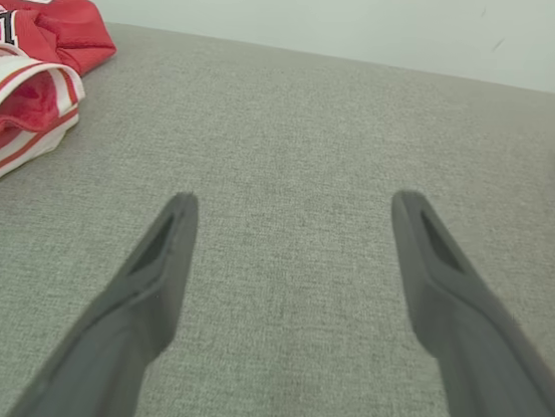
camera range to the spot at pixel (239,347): 7.8 in
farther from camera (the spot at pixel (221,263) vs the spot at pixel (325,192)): the spot at pixel (325,192)
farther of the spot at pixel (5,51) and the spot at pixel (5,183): the spot at pixel (5,51)
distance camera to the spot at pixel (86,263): 8.6 in
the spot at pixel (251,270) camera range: 8.9 in
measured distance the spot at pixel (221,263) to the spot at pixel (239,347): 1.7 in
